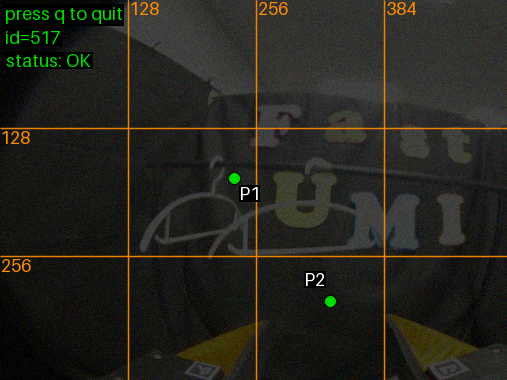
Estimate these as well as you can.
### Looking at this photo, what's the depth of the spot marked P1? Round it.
1.27 meters

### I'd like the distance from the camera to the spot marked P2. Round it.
0.91 meters

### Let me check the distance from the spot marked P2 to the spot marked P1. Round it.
0.91 meters

